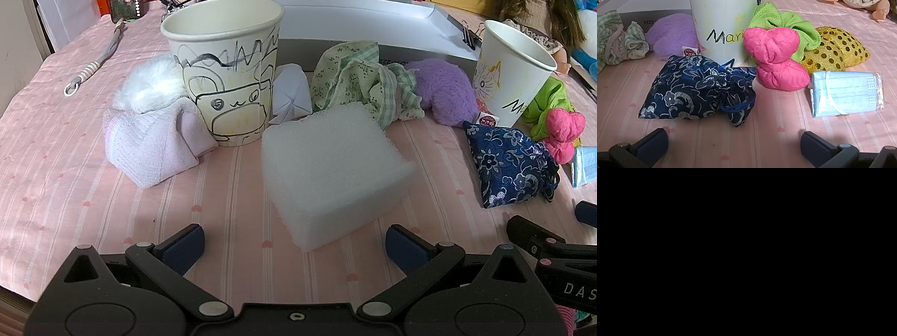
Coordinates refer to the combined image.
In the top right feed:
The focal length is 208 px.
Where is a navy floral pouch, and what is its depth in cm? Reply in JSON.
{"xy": [698, 92], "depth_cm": 15.0}
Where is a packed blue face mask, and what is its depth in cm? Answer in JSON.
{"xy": [846, 92], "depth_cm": 16.6}
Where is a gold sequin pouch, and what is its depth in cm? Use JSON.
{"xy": [835, 51], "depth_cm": 19.2}
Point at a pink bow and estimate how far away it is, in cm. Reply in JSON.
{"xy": [776, 59], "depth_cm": 15.8}
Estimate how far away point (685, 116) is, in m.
0.15
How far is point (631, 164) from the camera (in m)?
0.07
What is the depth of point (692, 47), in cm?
19.9
